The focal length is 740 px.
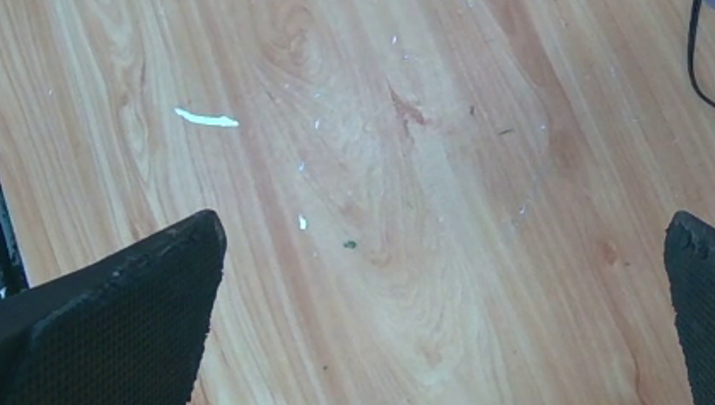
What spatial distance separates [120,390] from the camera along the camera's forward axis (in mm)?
114

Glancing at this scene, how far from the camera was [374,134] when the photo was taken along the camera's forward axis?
348 mm

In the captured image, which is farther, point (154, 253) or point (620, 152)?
point (620, 152)

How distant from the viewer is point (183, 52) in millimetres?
377

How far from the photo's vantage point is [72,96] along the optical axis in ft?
1.28

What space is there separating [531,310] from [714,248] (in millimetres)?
212

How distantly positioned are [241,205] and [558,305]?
15.5 cm

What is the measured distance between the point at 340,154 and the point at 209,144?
2.60 inches

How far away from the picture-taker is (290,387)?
34.8 cm

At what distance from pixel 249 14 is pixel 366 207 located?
114 mm

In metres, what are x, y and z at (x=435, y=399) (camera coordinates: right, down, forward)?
(0.036, 0.085, 0.330)

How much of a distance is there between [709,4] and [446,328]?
190mm

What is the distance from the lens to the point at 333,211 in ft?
1.15

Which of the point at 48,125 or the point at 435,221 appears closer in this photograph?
the point at 435,221

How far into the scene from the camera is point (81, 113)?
389 millimetres

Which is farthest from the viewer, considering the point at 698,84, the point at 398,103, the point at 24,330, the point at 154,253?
the point at 398,103

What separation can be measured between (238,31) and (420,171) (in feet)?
0.38

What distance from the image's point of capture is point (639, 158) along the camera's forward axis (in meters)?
0.31

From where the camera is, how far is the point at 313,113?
0.36 m

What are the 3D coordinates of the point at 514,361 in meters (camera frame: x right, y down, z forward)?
(0.069, 0.069, 0.322)

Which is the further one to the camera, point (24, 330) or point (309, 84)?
point (309, 84)

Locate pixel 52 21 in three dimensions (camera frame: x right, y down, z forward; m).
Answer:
(-0.155, -0.094, 0.399)

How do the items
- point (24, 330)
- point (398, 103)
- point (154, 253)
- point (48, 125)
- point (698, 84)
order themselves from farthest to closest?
point (48, 125) > point (398, 103) > point (698, 84) > point (154, 253) > point (24, 330)
